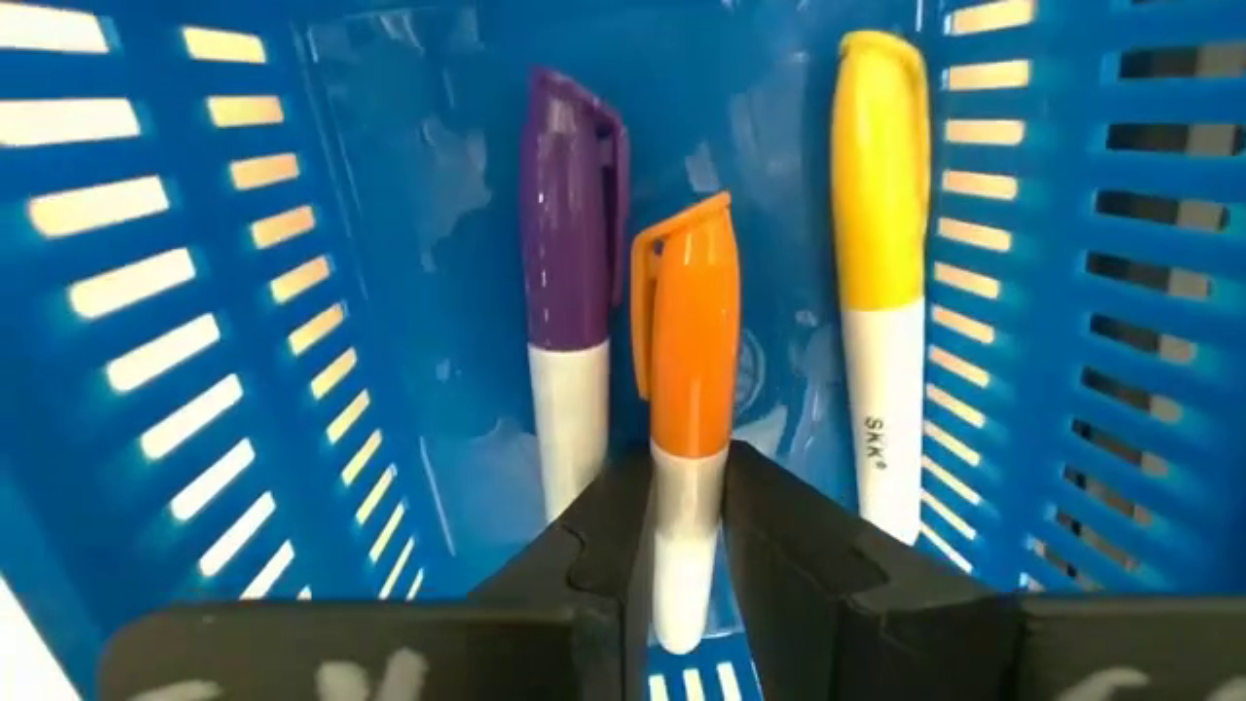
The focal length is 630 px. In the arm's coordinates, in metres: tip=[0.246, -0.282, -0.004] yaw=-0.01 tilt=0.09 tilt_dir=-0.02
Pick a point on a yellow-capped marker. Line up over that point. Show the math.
Yellow-capped marker: pixel (879, 254)
Going straight down, the gripper lands at: (685, 461)
Error right in the picture ≈ 0.027 m
Error up in the picture ≈ 0.037 m
Picture right, in the arm's axes = (cos(yaw), sin(yaw)) = (cos(-0.01), sin(-0.01)) = (1.000, -0.010)
Picture up, in the arm's axes = (-sin(yaw), cos(yaw)) = (0.010, 1.000)
Move = error right × picture right + error up × picture up = 0.027 × (1.000, -0.010) + 0.037 × (0.010, 1.000) = (0.027, 0.037) m
New position = tip + move = (0.246, -0.282) + (0.027, 0.037) = (0.273, -0.245) m
Length of the move = √(0.027² + 0.037²) = 0.046 m
Lined up before the move (within 0.02 m)? 0.046 ≥ 0.02, so no
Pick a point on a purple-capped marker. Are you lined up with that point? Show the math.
Purple-capped marker: pixel (567, 293)
Going straight down, the gripper lands at: (685, 461)
Error right in the picture ≈ -0.019 m
Error up in the picture ≈ 0.033 m
Picture right, in the arm's axes = (cos(yaw), sin(yaw)) = (cos(-0.01), sin(-0.01)) = (1.000, -0.010)
Picture up, in the arm's axes = (-sin(yaw), cos(yaw)) = (0.010, 1.000)
Move = error right × picture right + error up × picture up = -0.019 × (1.000, -0.010) + 0.033 × (0.010, 1.000) = (-0.019, 0.033) m
New position = tip + move = (0.246, -0.282) + (-0.019, 0.033) = (0.227, -0.249) m
Length of the move = √((-0.019)² + 0.033²) = 0.038 m
Lined up (within 0.02 m)? 0.038 ≥ 0.02, so no
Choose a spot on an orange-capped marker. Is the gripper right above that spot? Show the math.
Orange-capped marker: pixel (686, 370)
Going straight down, the gripper lands at: (685, 461)
Error right in the picture ≈ -0.003 m
Error up in the picture ≈ 0.023 m
Picture right, in the arm's axes = (cos(yaw), sin(yaw)) = (cos(-0.01), sin(-0.01)) = (1.000, -0.010)
Picture up, in the arm's axes = (-sin(yaw), cos(yaw)) = (0.010, 1.000)
Move = error right × picture right + error up × picture up = -0.003 × (1.000, -0.010) + 0.023 × (0.010, 1.000) = (-0.003, 0.023) m
New position = tip + move = (0.246, -0.282) + (-0.003, 0.023) = (0.243, -0.259) m
Length of the move = √((-0.003)² + 0.023²) = 0.023 m
Lined up (within 0.02 m)? 0.023 ≥ 0.02, so no
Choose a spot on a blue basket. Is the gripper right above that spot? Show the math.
Blue basket: pixel (232, 293)
Going straight down, the gripper lands at: (685, 461)
Error right in the picture ≈ -0.057 m
Error up in the picture ≈ 0.037 m
Picture right, in the arm's axes = (cos(yaw), sin(yaw)) = (cos(-0.01), sin(-0.01)) = (1.000, -0.010)
Picture up, in the arm's axes = (-sin(yaw), cos(yaw)) = (0.010, 1.000)
Move = error right × picture right + error up × picture up = -0.057 × (1.000, -0.010) + 0.037 × (0.010, 1.000) = (-0.057, 0.038) m
New position = tip + move = (0.246, -0.282) + (-0.057, 0.038) = (0.189, -0.244) m
Length of the move = √((-0.057)² + 0.038²) = 0.069 m
Lined up (within 0.02 m)? 0.069 ≥ 0.02, so no
